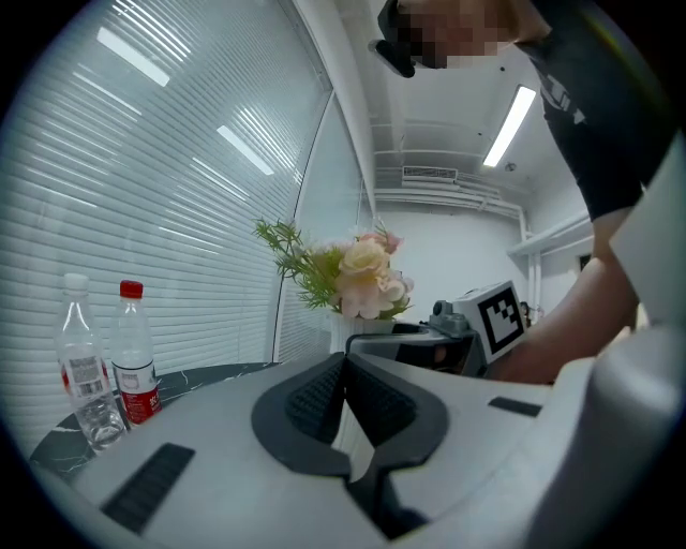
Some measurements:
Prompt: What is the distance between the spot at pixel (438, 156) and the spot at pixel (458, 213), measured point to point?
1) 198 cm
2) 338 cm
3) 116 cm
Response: 3

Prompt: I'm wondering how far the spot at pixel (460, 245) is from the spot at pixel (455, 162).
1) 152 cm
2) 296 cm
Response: 1

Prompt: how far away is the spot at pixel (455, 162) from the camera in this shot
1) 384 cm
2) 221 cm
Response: 2

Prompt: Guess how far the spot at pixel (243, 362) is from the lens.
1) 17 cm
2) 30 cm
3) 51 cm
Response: 3

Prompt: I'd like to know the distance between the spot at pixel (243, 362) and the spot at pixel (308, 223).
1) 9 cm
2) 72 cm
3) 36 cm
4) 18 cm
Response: 2

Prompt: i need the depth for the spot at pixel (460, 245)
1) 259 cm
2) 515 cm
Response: 1

